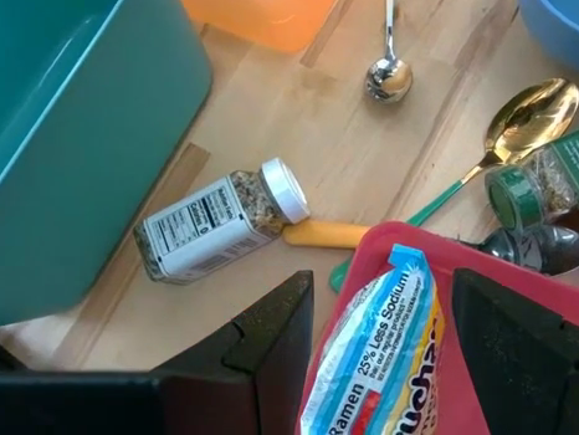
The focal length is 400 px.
(1) Reading across the image the way English is read, which one comes later, the ramen packet at (373, 348) or the white cap at (285, 192)?
A) the white cap
B) the ramen packet
Solution: B)
(2) For the white cap at (285, 192) and the ramen packet at (373, 348) to be equally far from the camera by moving only the ramen packet at (373, 348), should the ramen packet at (373, 348) go away from the camera or toward the camera?
A) away from the camera
B) toward the camera
Solution: A)
(3) If a detector's box for the ramen packet at (373, 348) landed squarely on the white cap at (285, 192), is the box displaced to the right or left of where it belongs?
A) left
B) right
Solution: A)
